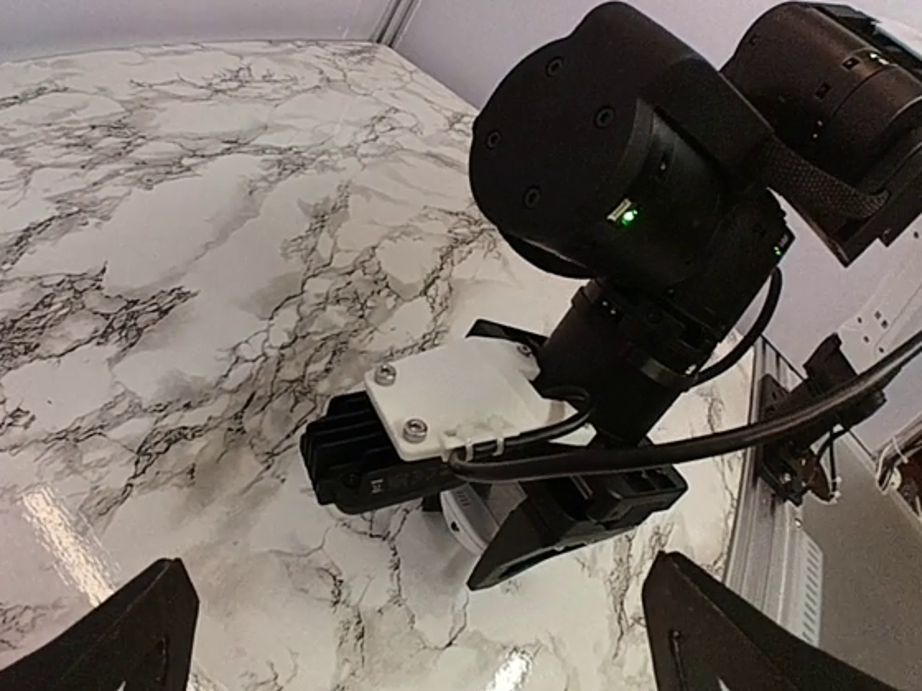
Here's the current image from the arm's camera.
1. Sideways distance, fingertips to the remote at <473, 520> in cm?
2.4 cm right
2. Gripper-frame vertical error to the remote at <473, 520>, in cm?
9.2 cm down
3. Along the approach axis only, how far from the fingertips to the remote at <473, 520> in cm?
Approximately 10.9 cm
